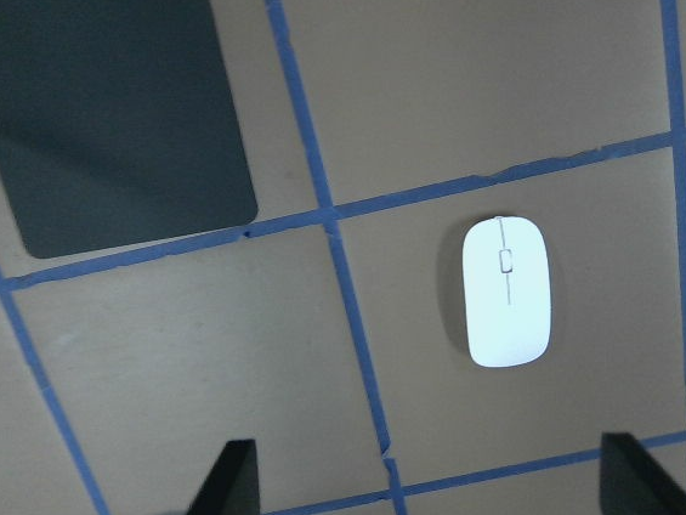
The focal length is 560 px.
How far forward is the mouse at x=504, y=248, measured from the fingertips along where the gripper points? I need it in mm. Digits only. 227
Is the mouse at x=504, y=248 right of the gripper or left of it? right
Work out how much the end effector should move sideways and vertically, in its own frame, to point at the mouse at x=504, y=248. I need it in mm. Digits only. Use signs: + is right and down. 69, -35
